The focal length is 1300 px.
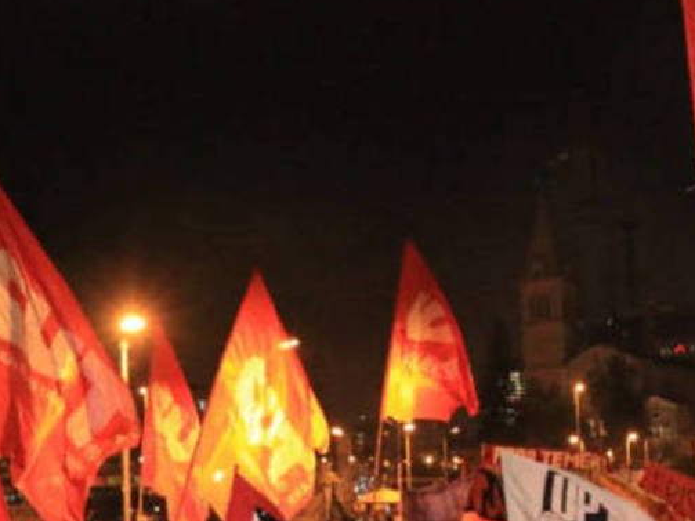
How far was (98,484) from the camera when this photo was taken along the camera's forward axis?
51.6 meters

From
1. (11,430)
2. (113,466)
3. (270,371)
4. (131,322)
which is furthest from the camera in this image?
(113,466)

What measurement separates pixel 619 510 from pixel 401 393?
921cm

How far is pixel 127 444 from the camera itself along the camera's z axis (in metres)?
11.6

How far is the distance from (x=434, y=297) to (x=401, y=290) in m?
0.47

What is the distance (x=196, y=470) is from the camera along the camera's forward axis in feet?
49.3

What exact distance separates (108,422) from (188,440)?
560cm

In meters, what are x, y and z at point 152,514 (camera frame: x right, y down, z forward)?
(-6.68, 8.73, 44.68)

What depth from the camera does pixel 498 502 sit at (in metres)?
14.0

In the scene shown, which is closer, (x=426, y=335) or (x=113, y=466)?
(x=426, y=335)

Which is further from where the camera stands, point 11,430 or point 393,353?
point 393,353

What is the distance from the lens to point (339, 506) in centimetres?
3888

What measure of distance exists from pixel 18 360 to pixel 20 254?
918 millimetres

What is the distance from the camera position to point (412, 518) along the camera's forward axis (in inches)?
696

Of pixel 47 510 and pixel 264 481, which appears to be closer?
pixel 47 510

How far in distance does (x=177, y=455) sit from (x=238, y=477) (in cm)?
678

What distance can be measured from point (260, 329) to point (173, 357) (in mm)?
2085

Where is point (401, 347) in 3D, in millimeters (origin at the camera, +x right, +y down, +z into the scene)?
(719, 1162, 17309)

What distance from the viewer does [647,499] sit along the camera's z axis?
1270cm

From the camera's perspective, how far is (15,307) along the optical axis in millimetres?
11236

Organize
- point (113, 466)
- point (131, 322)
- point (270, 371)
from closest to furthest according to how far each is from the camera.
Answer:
point (131, 322) < point (270, 371) < point (113, 466)

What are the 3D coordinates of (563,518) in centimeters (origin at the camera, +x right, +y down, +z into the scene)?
(135, 162, 804)

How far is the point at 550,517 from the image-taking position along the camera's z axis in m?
8.03
